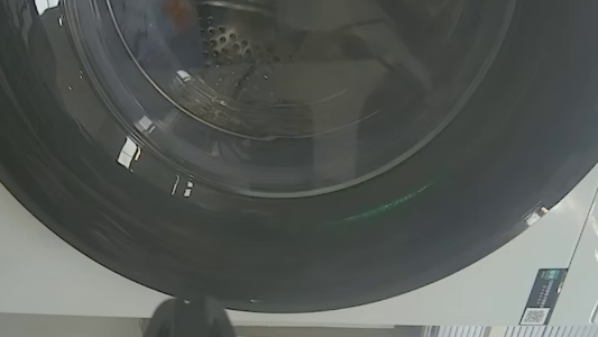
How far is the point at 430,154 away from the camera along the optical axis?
1.330 ft

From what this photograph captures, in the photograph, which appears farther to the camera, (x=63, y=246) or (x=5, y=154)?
(x=63, y=246)

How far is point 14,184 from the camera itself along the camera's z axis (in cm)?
37.9

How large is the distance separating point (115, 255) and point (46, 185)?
0.076m

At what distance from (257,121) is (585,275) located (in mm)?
283

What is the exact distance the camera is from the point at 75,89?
372 mm

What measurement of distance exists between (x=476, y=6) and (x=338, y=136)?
12.4 centimetres

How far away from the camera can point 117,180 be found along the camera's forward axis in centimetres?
39.4

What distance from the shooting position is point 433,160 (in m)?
0.404

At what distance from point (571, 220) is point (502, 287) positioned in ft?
0.253

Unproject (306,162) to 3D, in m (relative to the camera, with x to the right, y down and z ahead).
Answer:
(0.006, -0.004, 0.437)

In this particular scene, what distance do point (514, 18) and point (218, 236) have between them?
24.7cm

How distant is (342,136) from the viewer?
0.431 meters

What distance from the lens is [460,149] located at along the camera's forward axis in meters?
0.397

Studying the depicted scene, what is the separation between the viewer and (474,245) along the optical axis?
1.344 ft

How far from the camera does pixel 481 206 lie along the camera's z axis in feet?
1.318

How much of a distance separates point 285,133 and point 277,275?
0.364 ft

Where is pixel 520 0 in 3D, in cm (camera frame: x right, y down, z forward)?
(13.5, -10.3, 37.3)

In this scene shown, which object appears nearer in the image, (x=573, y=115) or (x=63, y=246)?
(x=573, y=115)

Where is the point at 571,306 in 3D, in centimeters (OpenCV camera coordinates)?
(21.9, 11.3, 47.4)
